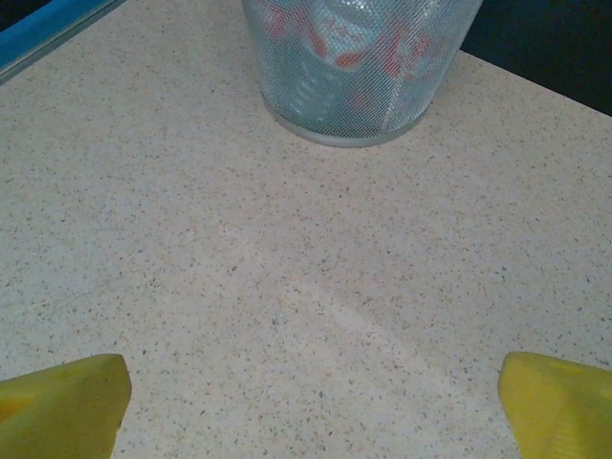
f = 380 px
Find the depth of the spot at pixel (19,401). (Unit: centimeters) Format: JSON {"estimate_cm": 6.9}
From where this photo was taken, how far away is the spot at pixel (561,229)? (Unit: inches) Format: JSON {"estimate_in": 14.7}
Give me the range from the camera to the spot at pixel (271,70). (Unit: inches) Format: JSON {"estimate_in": 13.9}
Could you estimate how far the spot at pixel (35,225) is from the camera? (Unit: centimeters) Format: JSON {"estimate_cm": 37.4}
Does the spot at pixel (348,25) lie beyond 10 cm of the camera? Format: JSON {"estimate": true}
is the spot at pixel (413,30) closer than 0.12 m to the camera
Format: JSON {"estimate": false}
